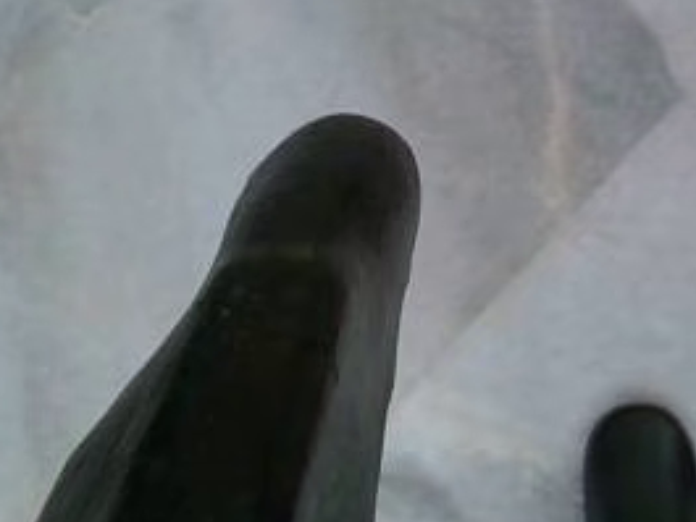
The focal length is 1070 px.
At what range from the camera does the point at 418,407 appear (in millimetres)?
657

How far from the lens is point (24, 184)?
729 millimetres

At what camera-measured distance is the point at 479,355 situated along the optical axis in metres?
0.650

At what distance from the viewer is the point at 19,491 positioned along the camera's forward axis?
71.8 centimetres

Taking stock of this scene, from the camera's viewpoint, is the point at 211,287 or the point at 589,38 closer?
the point at 211,287

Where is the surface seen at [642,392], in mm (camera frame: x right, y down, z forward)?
(174, 79, 626)

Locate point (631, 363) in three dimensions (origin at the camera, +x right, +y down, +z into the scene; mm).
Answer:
(169, 62, 628)

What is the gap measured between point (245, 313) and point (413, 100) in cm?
60.6

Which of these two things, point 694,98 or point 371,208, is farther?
point 694,98

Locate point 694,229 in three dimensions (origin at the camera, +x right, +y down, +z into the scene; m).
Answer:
(0.208, -0.018, 0.623)

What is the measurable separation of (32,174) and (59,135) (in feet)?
0.099

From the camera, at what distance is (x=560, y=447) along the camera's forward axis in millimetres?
636

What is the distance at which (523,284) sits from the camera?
25.43 inches

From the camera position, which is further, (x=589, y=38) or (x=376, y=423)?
(x=589, y=38)

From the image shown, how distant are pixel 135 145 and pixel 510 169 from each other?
0.242 m

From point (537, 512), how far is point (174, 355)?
59.7 centimetres

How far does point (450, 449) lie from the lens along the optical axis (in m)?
0.652

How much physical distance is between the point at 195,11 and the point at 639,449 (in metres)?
0.392

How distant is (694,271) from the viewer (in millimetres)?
622

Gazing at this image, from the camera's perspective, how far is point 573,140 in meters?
0.643

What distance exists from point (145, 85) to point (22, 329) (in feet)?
0.564
